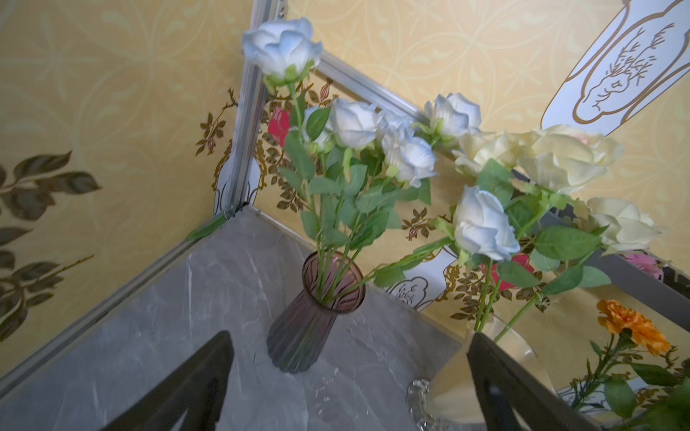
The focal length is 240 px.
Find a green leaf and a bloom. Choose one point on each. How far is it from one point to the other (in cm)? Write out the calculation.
Green leaf: at (561, 243), depth ≈ 25.0 cm
Bloom: at (485, 234), depth ≈ 23.6 cm
Offset in the image plane ≈ 8.8 cm
Depth offset = 25.0 - 23.6 = 1.4 cm
Distance = √(offset in the image plane² + depth offset²) = √(8.8² + 1.4²) = 8.9 cm
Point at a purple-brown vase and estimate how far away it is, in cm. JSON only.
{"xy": [300, 329], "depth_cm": 37.0}
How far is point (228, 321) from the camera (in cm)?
44.3
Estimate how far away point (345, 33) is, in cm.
42.6
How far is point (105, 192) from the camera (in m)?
0.329
